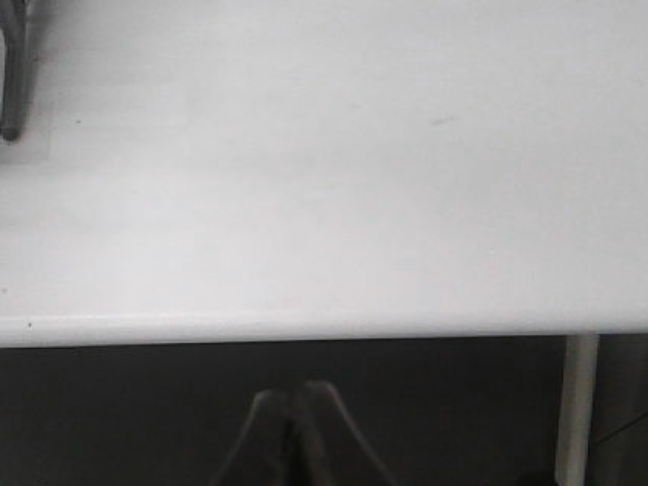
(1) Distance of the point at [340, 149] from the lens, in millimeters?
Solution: 429 mm
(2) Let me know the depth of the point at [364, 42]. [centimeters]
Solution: 46.8 cm
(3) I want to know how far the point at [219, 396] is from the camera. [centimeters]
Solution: 102.3 cm
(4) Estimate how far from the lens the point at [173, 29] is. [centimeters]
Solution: 46.1 cm
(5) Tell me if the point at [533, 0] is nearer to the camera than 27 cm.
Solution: no
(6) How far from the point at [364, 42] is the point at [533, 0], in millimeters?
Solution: 116 mm
